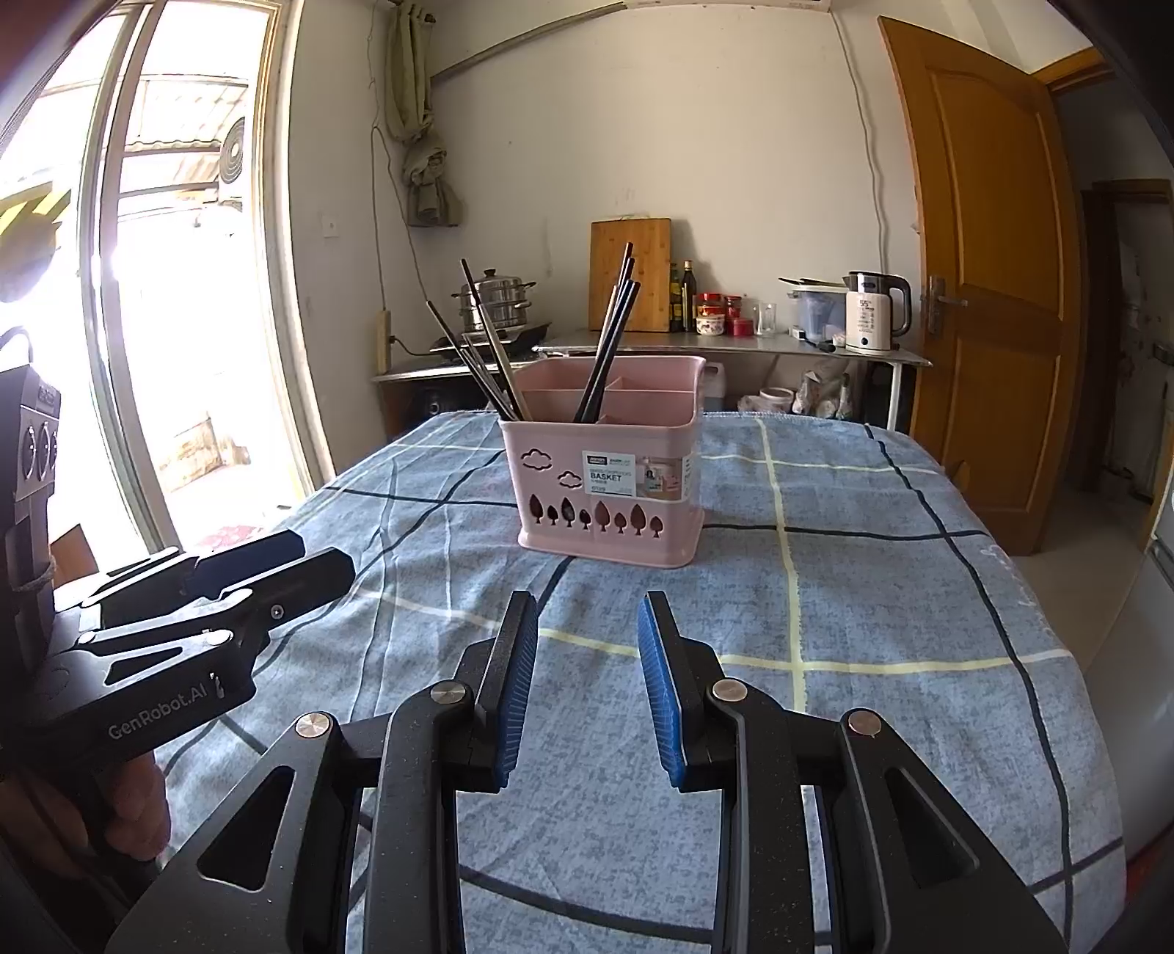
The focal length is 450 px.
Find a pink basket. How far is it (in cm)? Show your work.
Position in the image: (609, 488)
Endpoints: (508, 460), (698, 462)
Span in the image = √((698 - 508)² + (462 - 460)²) = 190 px
True span ≈ 14.2 cm
Distance = focal length · true span / span in the image = 450 · 14.2 / 190 = 33.6 cm
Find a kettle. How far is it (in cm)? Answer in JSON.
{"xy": [870, 303], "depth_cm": 97.6}
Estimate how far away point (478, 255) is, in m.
1.66
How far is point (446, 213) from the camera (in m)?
1.56
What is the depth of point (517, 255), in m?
1.64
